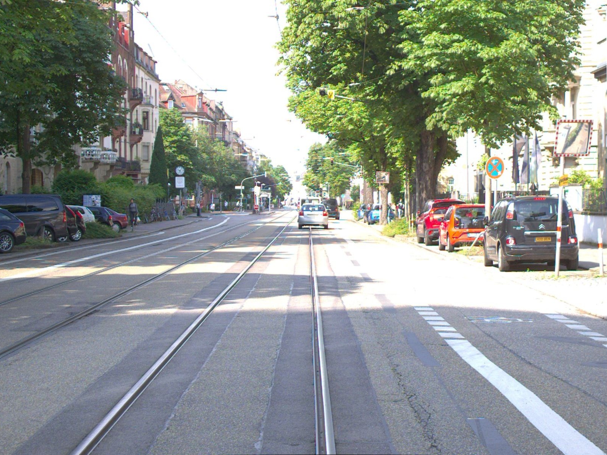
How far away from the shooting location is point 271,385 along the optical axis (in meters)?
10.5

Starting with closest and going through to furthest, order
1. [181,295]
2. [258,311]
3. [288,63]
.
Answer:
[258,311]
[181,295]
[288,63]

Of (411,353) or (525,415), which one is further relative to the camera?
(411,353)

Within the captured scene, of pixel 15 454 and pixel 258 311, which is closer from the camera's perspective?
pixel 15 454

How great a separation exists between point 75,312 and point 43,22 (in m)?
30.4

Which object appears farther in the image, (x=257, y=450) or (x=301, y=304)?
(x=301, y=304)

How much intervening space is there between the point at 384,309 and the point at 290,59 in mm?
41046

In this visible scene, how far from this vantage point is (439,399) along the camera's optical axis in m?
9.91

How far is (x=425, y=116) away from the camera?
54.1 metres

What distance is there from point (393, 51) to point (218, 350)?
41.8 m

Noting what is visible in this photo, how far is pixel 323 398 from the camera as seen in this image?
9866 millimetres

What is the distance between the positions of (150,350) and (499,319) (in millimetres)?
5780

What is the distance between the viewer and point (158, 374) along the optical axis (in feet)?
36.6

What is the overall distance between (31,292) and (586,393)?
11.9 meters

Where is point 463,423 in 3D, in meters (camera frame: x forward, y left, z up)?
(8.84, -1.09, -1.33)

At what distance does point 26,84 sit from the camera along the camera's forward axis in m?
44.3

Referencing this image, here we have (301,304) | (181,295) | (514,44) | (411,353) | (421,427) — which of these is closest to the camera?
(421,427)

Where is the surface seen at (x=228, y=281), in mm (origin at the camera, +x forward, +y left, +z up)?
(23444, 1347, -961)

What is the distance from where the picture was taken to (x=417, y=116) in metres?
55.5

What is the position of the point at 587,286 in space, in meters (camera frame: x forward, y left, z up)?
(23.53, -5.15, -1.05)

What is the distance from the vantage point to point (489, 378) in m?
11.0

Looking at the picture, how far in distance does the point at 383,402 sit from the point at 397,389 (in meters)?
0.66

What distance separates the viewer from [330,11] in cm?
5243
